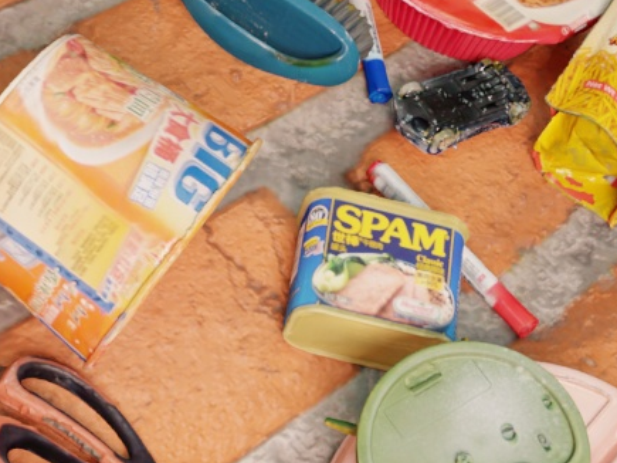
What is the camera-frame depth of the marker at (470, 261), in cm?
81.0
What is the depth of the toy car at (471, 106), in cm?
86.3
